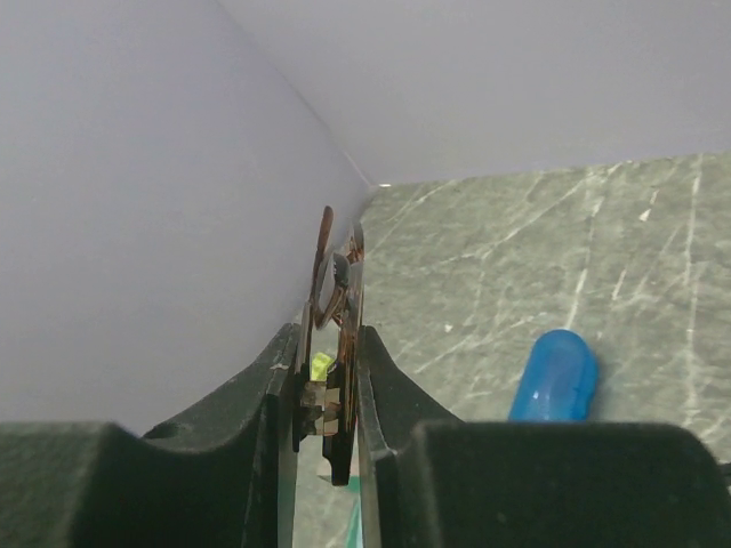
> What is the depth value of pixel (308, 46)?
76.5 centimetres.
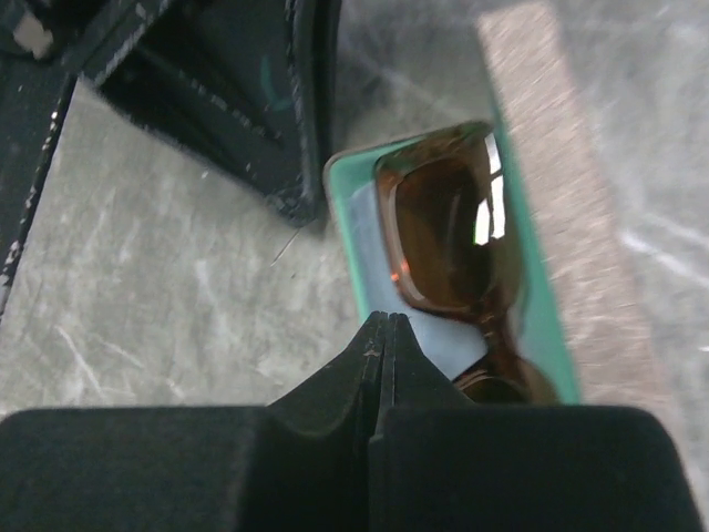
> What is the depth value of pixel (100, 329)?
22.9 centimetres.
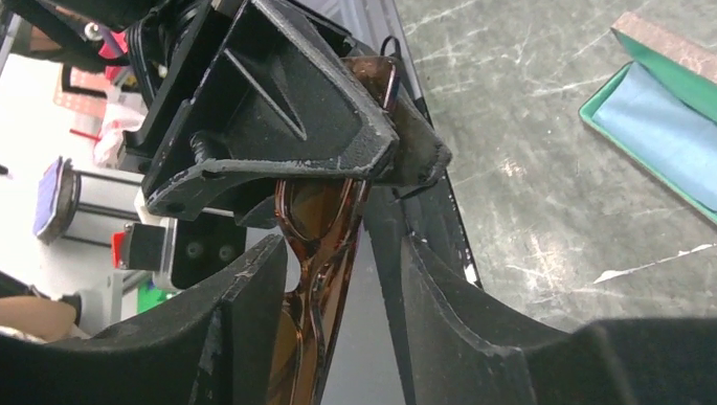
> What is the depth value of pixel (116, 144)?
75.2 centimetres.
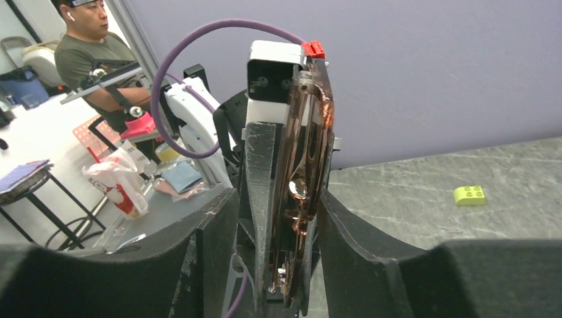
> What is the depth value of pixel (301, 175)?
12.9 centimetres.
